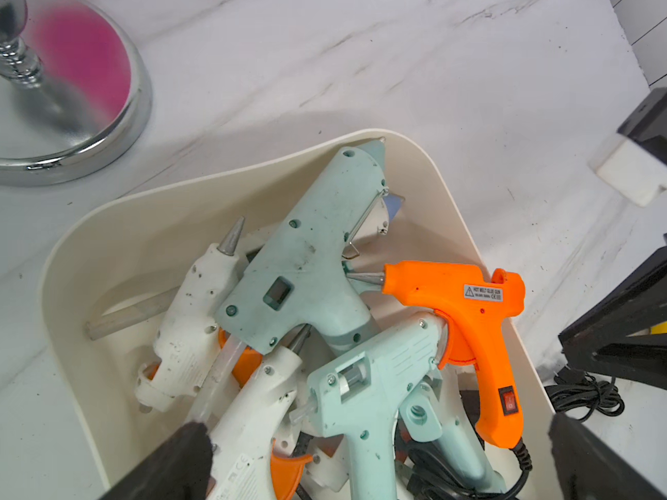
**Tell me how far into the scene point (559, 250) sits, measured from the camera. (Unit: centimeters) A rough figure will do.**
38 cm

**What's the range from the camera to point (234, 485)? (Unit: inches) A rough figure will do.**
8 in

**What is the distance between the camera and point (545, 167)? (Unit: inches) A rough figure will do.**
16 in

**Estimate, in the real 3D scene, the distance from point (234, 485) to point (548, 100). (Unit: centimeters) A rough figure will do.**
52 cm

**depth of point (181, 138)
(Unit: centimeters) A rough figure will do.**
30 cm

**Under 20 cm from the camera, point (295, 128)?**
no

